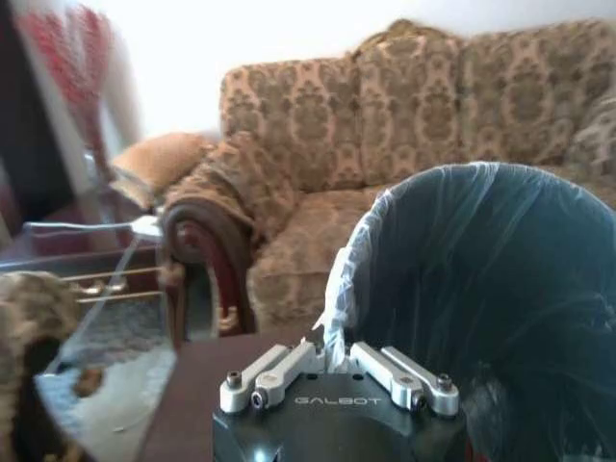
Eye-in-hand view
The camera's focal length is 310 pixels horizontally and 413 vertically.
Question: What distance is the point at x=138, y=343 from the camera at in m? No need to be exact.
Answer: roughly 1.6m

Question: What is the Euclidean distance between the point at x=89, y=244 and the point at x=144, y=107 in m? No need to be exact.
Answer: roughly 0.8m

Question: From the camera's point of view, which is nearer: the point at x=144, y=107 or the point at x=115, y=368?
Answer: the point at x=115, y=368

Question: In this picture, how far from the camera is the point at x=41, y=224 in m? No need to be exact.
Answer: roughly 1.5m

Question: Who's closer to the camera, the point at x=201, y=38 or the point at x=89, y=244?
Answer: the point at x=89, y=244

